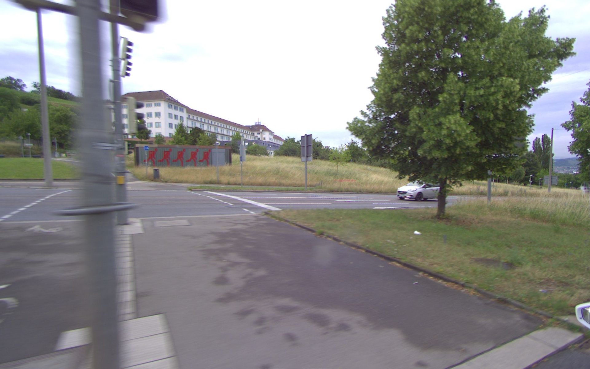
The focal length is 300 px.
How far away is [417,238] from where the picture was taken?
22.0 ft

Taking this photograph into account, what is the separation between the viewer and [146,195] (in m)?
13.2

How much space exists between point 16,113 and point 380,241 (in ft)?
223

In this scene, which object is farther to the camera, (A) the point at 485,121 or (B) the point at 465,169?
(B) the point at 465,169

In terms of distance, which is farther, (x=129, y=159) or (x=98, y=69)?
(x=129, y=159)

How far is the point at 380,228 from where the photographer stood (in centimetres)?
741

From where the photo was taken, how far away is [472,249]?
6067mm

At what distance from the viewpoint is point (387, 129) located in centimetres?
1031

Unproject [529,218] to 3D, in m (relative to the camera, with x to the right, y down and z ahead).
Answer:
(8.63, 1.14, 11.22)

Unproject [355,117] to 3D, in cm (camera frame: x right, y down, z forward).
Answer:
(209, -237, 1087)

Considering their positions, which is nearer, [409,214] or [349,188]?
[409,214]

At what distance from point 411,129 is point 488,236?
3.45 meters

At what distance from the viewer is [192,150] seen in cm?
4132

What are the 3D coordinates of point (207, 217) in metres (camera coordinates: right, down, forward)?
(-2.54, 0.83, 8.54)

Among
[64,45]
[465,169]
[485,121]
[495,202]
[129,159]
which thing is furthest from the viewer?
[129,159]

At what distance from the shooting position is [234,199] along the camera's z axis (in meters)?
13.5

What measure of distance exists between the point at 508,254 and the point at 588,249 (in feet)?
9.04

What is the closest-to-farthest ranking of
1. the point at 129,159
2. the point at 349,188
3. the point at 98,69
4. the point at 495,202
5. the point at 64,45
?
the point at 64,45 → the point at 98,69 → the point at 495,202 → the point at 349,188 → the point at 129,159

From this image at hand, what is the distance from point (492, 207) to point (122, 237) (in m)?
13.8

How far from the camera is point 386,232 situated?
6.92 meters

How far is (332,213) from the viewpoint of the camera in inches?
367

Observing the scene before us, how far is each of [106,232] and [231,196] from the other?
9.27 meters

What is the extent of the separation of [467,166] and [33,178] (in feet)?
88.2
